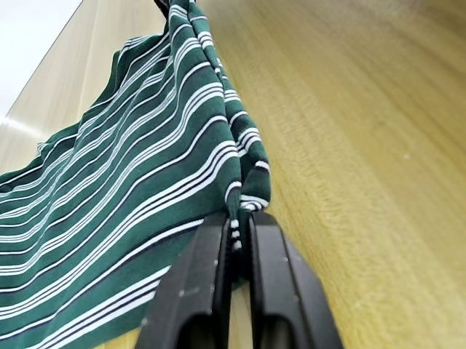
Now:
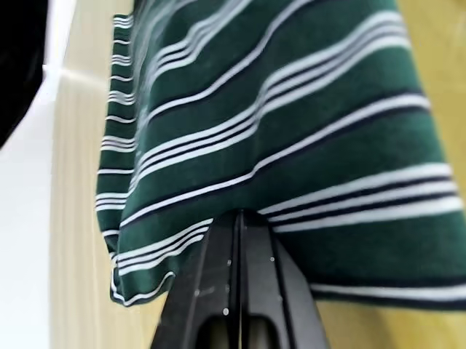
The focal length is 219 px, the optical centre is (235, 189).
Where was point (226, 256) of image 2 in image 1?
on the gripper
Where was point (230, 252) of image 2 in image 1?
on the gripper
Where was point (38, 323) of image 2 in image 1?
out of view
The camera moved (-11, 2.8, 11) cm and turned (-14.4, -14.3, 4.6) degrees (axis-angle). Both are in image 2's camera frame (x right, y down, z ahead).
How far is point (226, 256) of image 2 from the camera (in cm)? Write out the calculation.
Same point in image 1: it moves with the camera, so can't triangulate
Depth ≈ 6.6 cm
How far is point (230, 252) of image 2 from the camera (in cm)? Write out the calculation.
Same point in image 1: it moves with the camera, so can't triangulate
Depth ≈ 6.8 cm
